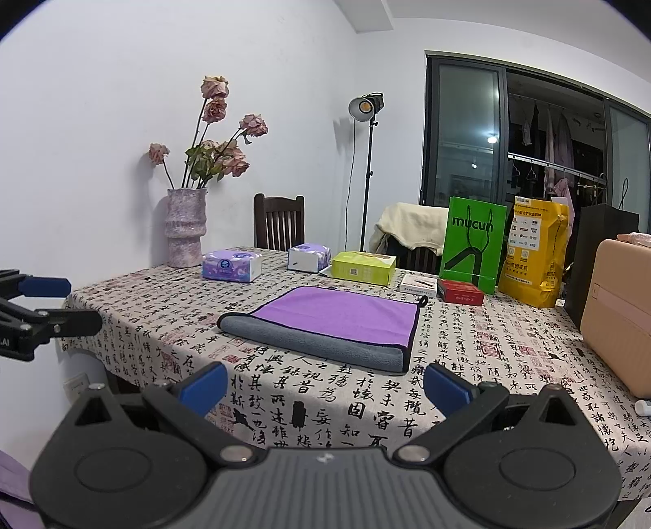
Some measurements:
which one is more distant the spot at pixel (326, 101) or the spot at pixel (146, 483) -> the spot at pixel (326, 101)
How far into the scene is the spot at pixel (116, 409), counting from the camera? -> ~6.2 centimeters
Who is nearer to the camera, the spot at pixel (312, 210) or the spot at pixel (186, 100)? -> the spot at pixel (186, 100)
